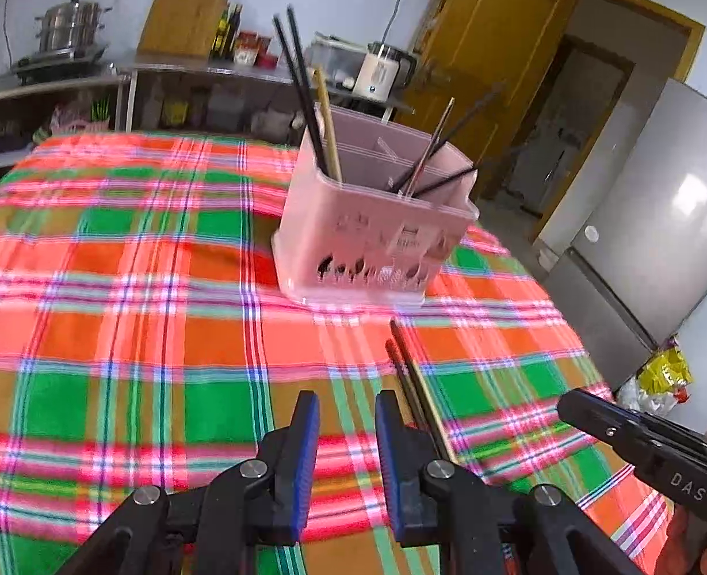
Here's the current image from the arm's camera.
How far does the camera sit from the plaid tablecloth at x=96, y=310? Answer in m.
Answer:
roughly 0.21 m
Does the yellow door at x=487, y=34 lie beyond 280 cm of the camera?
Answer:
no
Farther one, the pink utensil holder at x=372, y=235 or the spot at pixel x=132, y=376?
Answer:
the pink utensil holder at x=372, y=235
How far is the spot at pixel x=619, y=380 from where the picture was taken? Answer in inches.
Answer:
roughly 36 in
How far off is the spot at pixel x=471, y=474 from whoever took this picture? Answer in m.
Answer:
roughly 0.07 m
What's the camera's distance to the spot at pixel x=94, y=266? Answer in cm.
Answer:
roughly 23 cm
